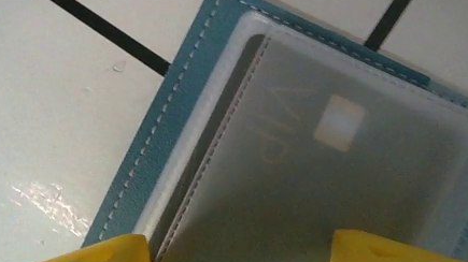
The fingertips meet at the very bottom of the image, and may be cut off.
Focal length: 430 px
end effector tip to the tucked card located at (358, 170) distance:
33 mm
